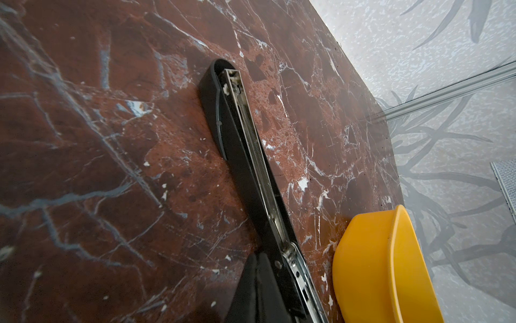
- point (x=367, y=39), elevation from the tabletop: 4.8 centimeters
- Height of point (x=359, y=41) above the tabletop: 3.1 centimeters
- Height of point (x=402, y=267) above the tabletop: 3.7 centimeters
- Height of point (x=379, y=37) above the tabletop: 7.1 centimeters
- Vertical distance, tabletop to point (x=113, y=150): 0.0 centimeters
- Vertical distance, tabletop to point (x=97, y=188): 0.0 centimeters
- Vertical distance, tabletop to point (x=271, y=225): 2.5 centimeters
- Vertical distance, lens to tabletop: 12.0 centimeters
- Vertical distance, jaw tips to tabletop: 4.2 centimeters
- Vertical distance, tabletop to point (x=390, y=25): 9.7 centimeters
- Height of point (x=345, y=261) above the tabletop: 2.0 centimeters
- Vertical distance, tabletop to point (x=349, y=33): 2.2 centimeters
